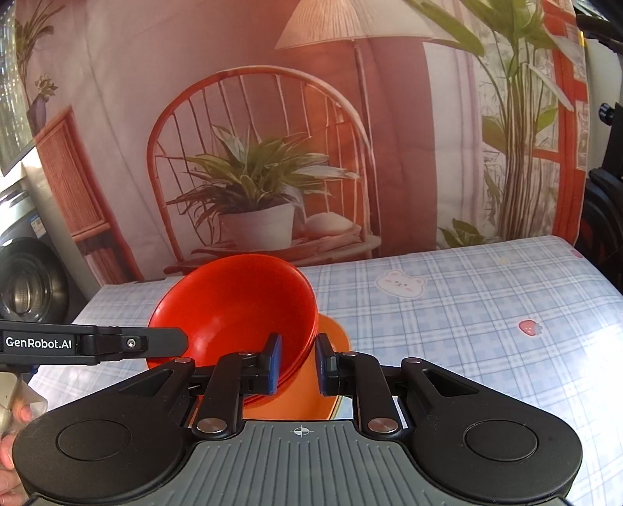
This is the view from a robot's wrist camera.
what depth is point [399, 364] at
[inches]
about 10.8 in
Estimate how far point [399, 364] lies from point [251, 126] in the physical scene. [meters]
about 0.419 m
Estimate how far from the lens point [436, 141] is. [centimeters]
about 42.7 cm
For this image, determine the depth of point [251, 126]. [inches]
about 17.5 in
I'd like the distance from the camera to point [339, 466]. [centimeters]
about 4.4 cm
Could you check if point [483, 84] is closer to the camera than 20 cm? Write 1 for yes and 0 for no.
0
